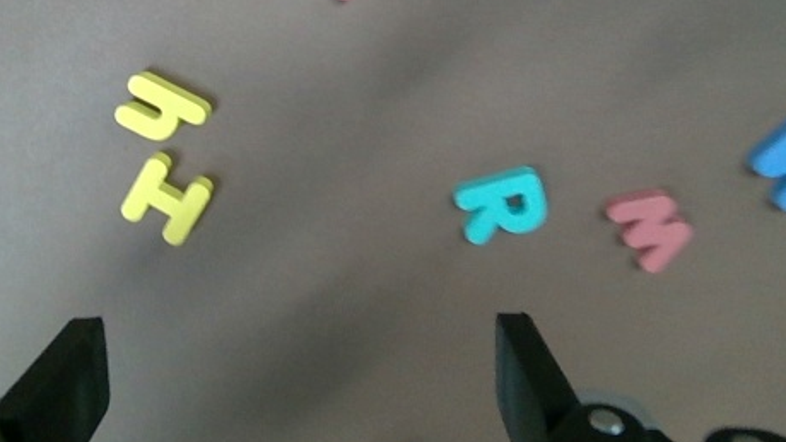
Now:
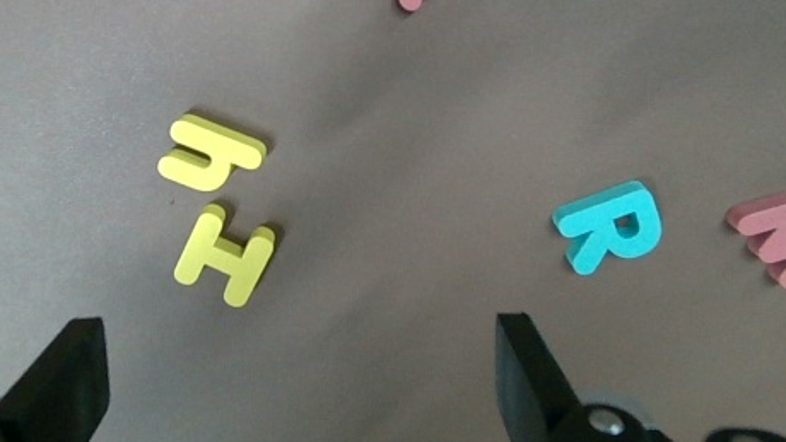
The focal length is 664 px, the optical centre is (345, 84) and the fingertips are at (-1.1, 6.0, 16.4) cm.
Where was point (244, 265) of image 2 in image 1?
[184, 208]
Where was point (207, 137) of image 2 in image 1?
[160, 93]
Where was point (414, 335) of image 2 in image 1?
[328, 285]
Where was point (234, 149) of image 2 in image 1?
[183, 105]
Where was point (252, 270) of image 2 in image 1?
[190, 213]
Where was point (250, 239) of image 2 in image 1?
[190, 186]
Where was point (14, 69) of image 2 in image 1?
out of view
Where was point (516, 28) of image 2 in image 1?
[433, 24]
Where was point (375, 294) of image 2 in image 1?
[297, 246]
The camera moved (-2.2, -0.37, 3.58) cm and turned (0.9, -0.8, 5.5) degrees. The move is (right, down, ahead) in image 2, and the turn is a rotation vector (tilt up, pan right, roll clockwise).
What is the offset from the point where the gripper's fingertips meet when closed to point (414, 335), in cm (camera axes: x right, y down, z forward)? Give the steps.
In image 1: (328, 285)
Lens distortion: small
Without the rotation = (328, 285) rotated by (-0.9, 0.8, -5.5) degrees = (357, 297)
Shift in x = 357 - 414 = -57 px
Pixels from centre = 357 - 345 = 12 px
Depth = (focal length * move right - pixels from centre * move ahead) / shift = (664 * (-2.2) - 12 * 3.58) / (-57) = (-1460.8 - 42.96) / (-57) = -1503.76 / (-57) = 26.4 cm
Right of the camera = (x - centre x) * depth / focal length = (414 - 345) * 26.4 / 664 = 2.7 cm
Down from the camera = (y - centre y) * depth / focal length = (335 - 84) * 26.4 / 664 = 10.0 cm
Offset = (right, down, depth) - fingertips = (2.7, 10.0, 26.4) - (-1.1, 6.0, 16.4) = (3.8, 4.0, 10.0) cm
Is that point where the fingertips would close? no
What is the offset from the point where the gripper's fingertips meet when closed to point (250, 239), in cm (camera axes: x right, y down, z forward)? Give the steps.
In image 1: (190, 186)
Lens distortion: small
Without the rotation = (190, 186) rotated by (-0.9, 0.8, -5.5) degrees = (210, 210)
Shift in x = 210 - 250 = -40 px
Pixels from centre = 210 - 345 = -135 px
Depth = (focal length * move right - pixels from centre * move ahead) / shift = (664 * (-2.2) - (-135) * 3.58) / (-40) = (-1460.8 - (-483.3)) / (-40) = -977.5 / (-40) = 24.4 cm
Right of the camera = (x - centre x) * depth / focal length = (250 - 345) * 24.4 / 664 = -3.5 cm
Down from the camera = (y - centre y) * depth / focal length = (239 - 84) * 24.4 / 664 = 5.7 cm
Offset = (right, down, depth) - fingertips = (-3.5, 5.7, 24.4) - (-1.1, 6.0, 16.4) = (-2.4, -0.3, 8.0) cm
Is that point where the fingertips would close? no
